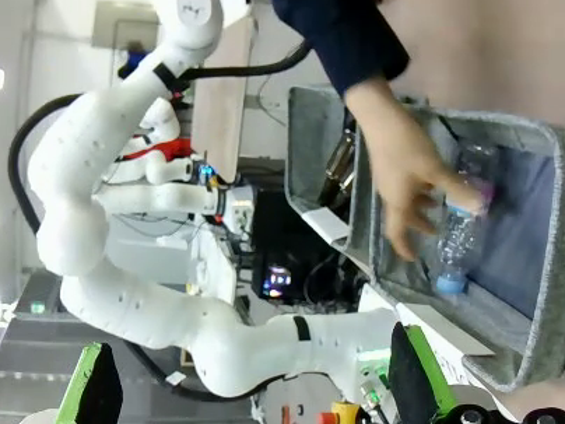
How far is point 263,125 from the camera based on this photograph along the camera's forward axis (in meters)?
2.324

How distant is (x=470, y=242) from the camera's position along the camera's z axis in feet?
1.820

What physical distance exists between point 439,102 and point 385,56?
0.212 meters

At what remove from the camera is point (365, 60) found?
0.466 meters

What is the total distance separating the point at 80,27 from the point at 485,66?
5.155 m

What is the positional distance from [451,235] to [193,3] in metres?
0.481

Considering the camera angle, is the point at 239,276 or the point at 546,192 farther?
the point at 239,276

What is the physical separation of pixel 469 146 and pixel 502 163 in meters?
0.060

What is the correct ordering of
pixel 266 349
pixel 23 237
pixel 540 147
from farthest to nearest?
pixel 23 237 → pixel 266 349 → pixel 540 147

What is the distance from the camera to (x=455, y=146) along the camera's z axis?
1.923 ft

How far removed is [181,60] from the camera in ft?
2.436

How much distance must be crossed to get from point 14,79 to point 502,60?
5087mm

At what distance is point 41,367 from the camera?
3.717 m

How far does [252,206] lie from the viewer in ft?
6.764

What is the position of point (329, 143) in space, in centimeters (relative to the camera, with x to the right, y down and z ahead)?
(8.4, -12.2, 89.5)

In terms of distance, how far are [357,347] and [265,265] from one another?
68.04 inches

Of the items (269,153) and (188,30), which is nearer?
(188,30)

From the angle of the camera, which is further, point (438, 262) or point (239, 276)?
point (239, 276)

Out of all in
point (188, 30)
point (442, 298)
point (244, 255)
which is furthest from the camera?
point (244, 255)

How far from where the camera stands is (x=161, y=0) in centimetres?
70.8

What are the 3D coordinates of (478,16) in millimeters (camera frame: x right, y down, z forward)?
(244, -238, 560)

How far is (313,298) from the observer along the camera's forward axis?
8.769ft

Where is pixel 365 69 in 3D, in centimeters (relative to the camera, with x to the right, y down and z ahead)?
(8.1, -13.5, 46.7)
